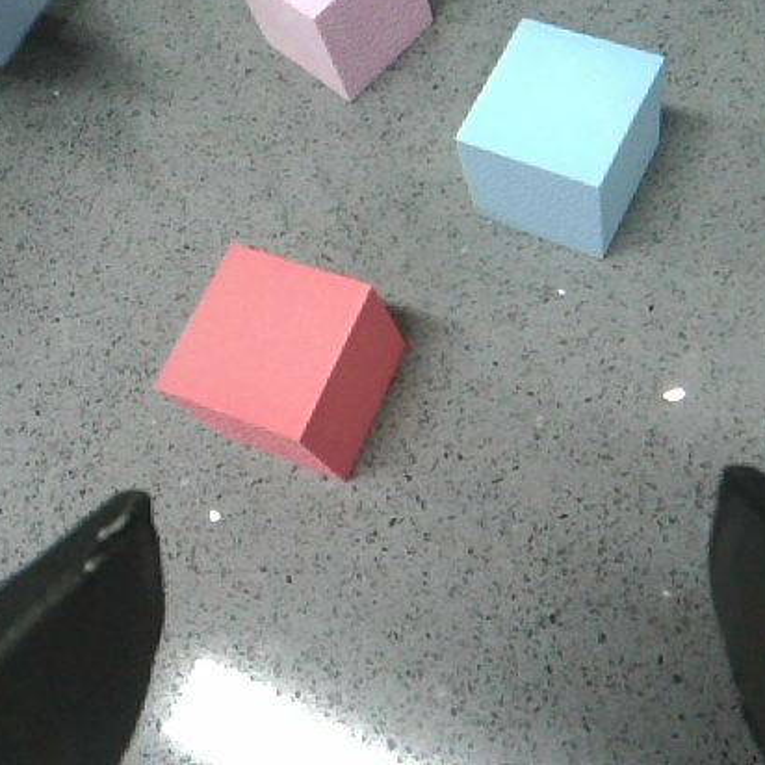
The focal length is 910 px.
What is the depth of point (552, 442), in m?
0.351
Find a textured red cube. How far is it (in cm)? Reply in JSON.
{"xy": [290, 348], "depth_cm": 32.1}
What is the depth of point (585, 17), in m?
0.432
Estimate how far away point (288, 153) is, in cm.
43.2
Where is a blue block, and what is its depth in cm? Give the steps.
Pixel: (557, 138)
Opposite edges: (522, 230), (596, 39)
Size in pixels = √((596 - 522)² + (230 - 39)²) = 205 px
Physical size ≈ 8.1 cm
Distance = focal length × physical size / size in pixels = 910 × 8.1 / 205 = 36.0 cm
